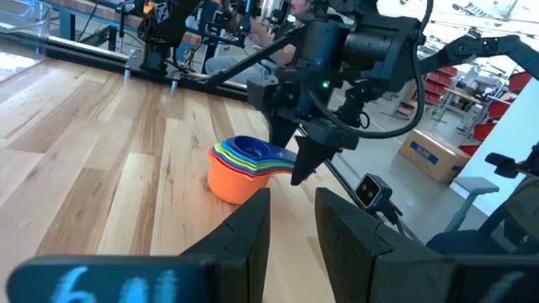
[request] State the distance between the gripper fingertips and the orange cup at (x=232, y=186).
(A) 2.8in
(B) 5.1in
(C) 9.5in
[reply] C
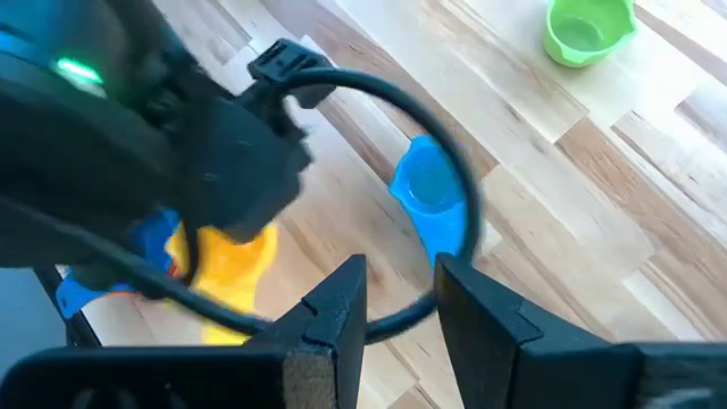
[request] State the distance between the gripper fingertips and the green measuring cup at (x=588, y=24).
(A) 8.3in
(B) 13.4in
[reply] B
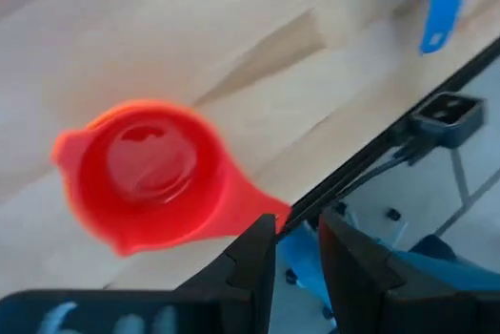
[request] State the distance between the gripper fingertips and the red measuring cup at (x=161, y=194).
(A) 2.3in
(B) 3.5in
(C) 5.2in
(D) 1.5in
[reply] C
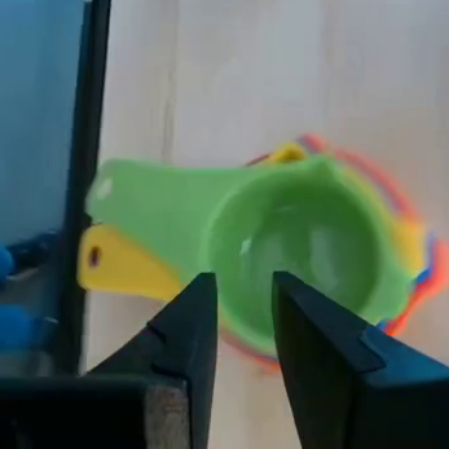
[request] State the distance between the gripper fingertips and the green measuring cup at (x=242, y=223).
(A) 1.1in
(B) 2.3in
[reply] B
